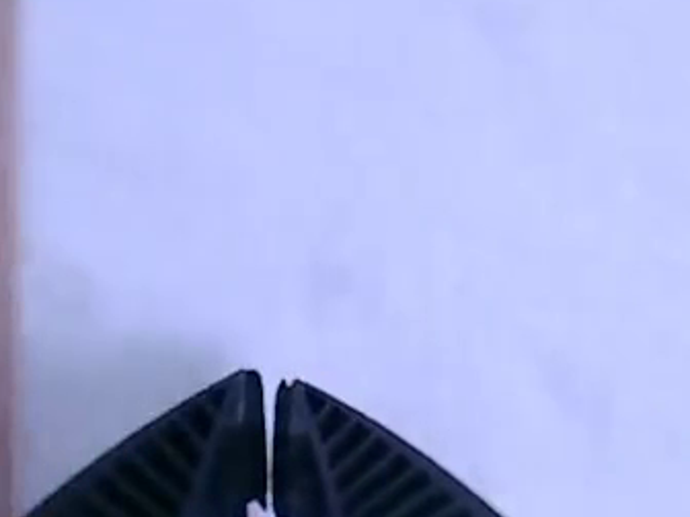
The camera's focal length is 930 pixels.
Query: The spot at pixel 578,105 is how far from the spot at pixel 85,493? In centimetres, please.
Result: Just about 11.0 centimeters.
Query: Which is further into the scene, the spot at pixel 85,493 or the spot at pixel 366,156?
Result: Looks like the spot at pixel 366,156.
Query: What distance separates the spot at pixel 183,97 from the camera? In centimetres, please.
Result: It's 15.4 centimeters away.
Query: Work out how far the spot at pixel 288,314 is from the camera's viewpoint. In centimetres, please.
Result: I'd say 15.5 centimeters.
Query: Distance of the spot at pixel 645,442 from the lens? In centimetres, please.
Result: The camera is 16.5 centimeters from the spot at pixel 645,442.
Query: Checking: how far is the spot at pixel 578,105 from my camera right now? In centimetres, please.
Result: Somewhere near 16.8 centimeters.
Query: I want to know how far the spot at pixel 645,91 is from the camera. In centimetres, please.
Result: 17.1 centimeters or so.
Query: Could you tell me how far apart the spot at pixel 645,442 and the spot at pixel 288,314 really are? In centimetres, please.
Result: Close to 6.7 centimeters.
